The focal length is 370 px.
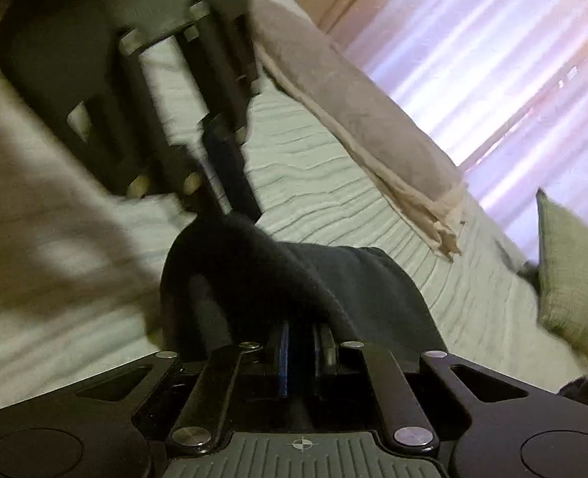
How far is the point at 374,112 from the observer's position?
0.68 m

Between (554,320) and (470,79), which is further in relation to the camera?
(470,79)

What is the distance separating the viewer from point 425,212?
0.60m

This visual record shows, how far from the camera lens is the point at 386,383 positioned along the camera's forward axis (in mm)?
76

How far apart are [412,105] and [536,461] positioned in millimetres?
1954

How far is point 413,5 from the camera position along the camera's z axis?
160.3cm

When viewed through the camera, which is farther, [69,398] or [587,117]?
[587,117]

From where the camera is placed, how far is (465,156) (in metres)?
1.73

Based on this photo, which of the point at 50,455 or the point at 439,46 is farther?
the point at 439,46

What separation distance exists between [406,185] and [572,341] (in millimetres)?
558

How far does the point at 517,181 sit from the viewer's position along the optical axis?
163.4 centimetres

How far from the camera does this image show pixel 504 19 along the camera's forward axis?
4.693 ft

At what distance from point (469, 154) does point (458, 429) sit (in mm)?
1910

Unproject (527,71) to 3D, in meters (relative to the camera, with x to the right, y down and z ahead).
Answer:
(1.139, -0.824, 1.459)

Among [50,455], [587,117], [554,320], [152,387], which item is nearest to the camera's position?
[50,455]

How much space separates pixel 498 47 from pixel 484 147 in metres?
0.52

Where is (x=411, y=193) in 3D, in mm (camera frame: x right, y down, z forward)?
(193, -74, 602)

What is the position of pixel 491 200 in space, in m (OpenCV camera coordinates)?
(0.996, -0.195, 1.725)

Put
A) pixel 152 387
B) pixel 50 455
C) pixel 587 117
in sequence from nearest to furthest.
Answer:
pixel 50 455 < pixel 152 387 < pixel 587 117

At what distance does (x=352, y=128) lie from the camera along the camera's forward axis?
655 mm

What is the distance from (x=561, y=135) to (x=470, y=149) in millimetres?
495

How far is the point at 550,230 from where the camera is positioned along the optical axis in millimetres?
780

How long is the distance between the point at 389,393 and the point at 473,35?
199.0cm
